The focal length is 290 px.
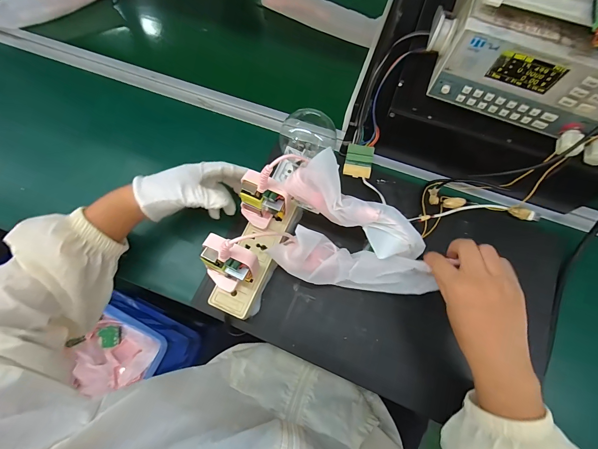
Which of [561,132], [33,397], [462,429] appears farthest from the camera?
[561,132]

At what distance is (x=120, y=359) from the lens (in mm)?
778

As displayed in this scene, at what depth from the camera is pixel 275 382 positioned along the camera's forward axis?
46.2cm

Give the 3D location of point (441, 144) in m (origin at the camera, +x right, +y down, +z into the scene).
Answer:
(0.212, -0.119, 0.433)

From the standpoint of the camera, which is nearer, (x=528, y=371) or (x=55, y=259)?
(x=528, y=371)

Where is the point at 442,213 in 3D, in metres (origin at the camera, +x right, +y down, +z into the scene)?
(0.206, -0.016, 0.416)

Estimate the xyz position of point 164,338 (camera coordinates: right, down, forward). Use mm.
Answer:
(-275, 232, 593)

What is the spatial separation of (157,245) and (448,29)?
476 mm

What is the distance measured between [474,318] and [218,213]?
327 mm

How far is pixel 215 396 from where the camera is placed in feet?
1.197

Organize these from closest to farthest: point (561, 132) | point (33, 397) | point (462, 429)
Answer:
point (33, 397) → point (462, 429) → point (561, 132)

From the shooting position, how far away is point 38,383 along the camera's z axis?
0.896ft

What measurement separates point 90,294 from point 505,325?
46.2cm

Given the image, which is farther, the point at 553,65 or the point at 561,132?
the point at 561,132

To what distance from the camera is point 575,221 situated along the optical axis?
1.467ft

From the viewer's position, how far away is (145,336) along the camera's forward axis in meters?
0.805

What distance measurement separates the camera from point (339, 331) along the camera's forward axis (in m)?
0.377

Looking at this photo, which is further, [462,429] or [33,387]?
[462,429]

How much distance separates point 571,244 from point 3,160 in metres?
0.886

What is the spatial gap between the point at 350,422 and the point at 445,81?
18.96 inches

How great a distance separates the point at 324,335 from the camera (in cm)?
37.7

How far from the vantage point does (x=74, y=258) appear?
12.85 inches

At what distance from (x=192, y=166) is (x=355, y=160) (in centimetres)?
23.6
